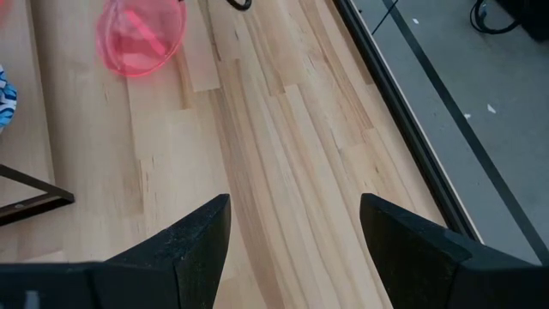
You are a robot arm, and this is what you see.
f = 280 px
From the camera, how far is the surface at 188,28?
467 millimetres.
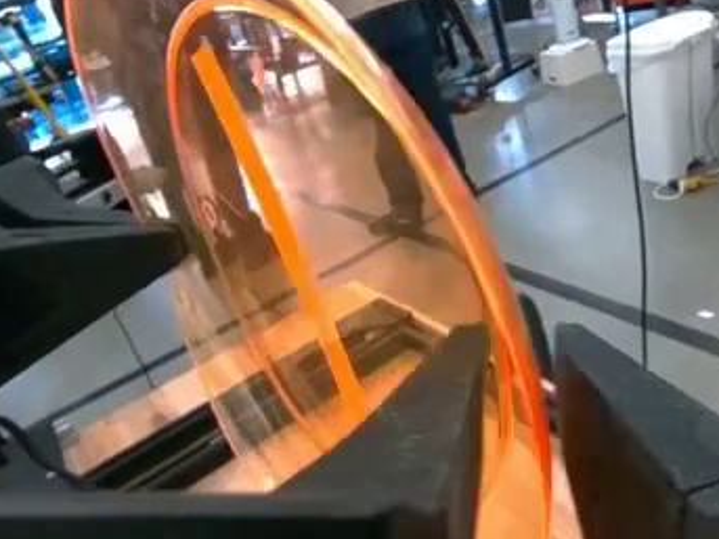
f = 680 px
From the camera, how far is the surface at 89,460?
644 millimetres.
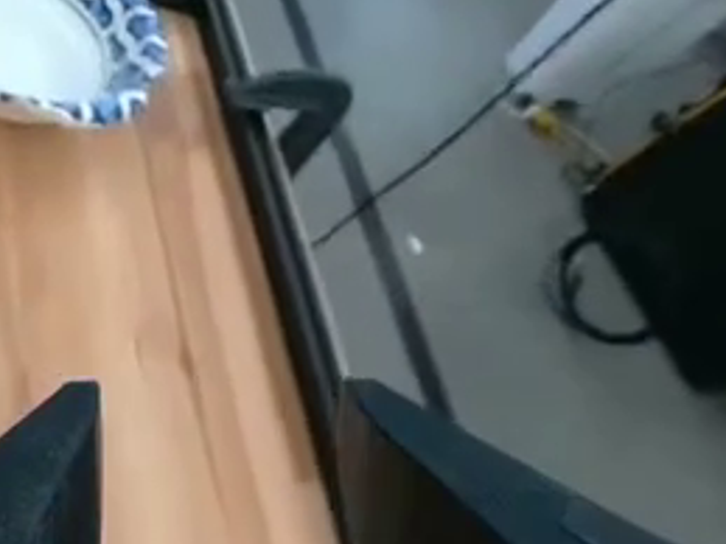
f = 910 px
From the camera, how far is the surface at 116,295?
463 millimetres.
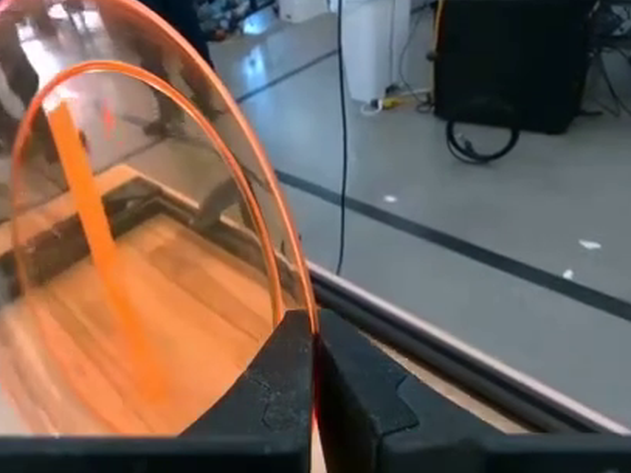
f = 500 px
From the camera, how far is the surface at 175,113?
132 millimetres.
